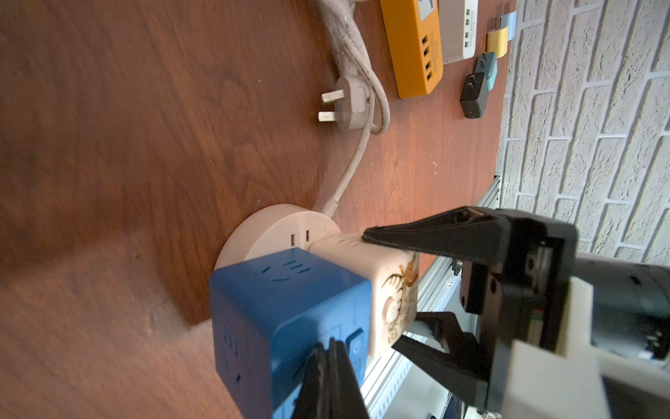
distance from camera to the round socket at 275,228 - 0.143 m.
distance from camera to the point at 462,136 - 0.427 m.
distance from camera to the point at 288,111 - 0.164 m.
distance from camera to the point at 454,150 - 0.412 m.
